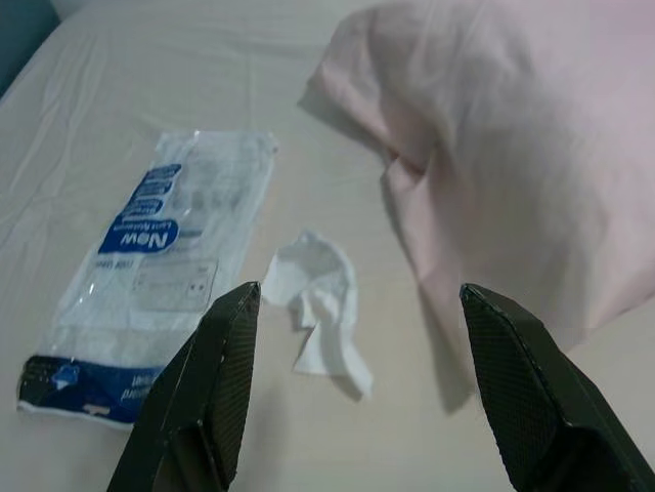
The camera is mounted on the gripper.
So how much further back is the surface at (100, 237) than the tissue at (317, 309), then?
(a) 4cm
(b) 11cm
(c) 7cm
b
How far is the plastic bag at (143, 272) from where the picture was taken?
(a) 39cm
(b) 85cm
a
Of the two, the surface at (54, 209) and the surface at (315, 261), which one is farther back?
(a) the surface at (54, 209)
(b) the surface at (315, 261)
a
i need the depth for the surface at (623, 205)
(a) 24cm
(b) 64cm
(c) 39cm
a
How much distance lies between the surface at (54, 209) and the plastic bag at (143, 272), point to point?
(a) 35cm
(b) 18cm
b
